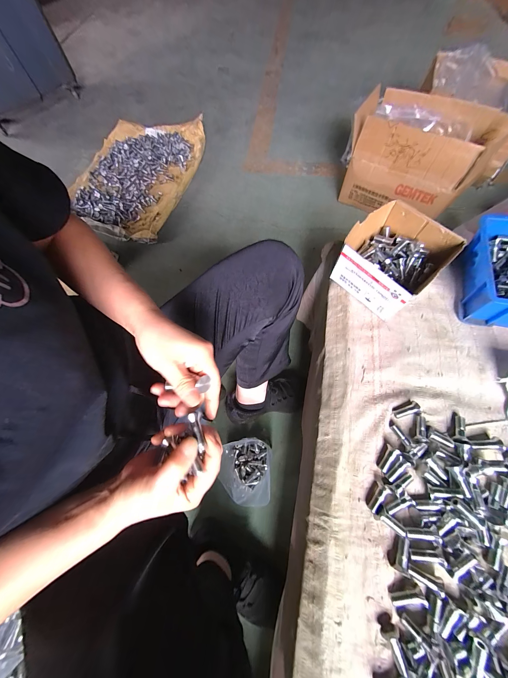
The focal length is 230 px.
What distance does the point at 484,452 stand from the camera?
32.2 cm

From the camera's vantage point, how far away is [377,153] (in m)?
0.777

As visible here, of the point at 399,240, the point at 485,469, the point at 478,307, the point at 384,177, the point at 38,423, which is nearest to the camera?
the point at 38,423

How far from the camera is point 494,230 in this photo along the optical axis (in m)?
0.395

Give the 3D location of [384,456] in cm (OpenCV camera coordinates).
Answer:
(17.8, 16.0, 31.9)

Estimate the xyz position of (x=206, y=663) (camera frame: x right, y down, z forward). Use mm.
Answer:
(-41, 280, 202)

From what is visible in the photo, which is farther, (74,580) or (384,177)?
(384,177)

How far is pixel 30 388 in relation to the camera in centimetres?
16.7

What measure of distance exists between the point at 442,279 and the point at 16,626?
39.05 inches

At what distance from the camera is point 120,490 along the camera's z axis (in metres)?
0.228

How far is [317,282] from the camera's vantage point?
56.7 centimetres

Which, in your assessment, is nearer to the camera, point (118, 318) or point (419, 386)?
point (118, 318)

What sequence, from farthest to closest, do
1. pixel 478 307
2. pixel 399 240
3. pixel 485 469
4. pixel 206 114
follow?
pixel 206 114 → pixel 399 240 → pixel 478 307 → pixel 485 469

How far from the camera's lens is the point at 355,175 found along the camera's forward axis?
0.851 meters

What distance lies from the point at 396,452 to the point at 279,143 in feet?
4.671

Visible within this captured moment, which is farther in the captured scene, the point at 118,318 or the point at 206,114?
the point at 206,114

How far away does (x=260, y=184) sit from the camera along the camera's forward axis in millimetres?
1056

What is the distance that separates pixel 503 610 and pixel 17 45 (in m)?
2.422

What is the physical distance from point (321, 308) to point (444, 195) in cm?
59.7

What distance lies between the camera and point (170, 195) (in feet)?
3.231

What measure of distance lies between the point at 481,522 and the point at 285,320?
1.168 ft

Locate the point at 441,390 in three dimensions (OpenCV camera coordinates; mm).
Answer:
(290, 80, 362)

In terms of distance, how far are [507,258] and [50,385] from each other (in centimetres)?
63.4
